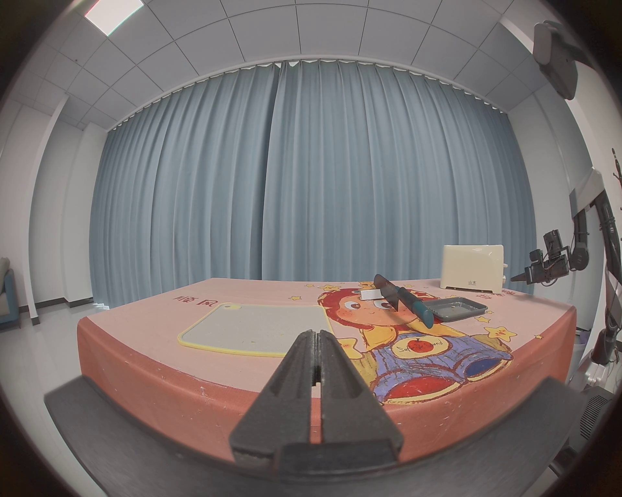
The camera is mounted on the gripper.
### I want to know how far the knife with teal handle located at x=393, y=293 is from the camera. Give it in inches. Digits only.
14.3

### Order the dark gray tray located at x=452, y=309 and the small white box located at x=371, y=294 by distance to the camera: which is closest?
dark gray tray

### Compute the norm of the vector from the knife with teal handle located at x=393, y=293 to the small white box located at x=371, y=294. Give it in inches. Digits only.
3.4

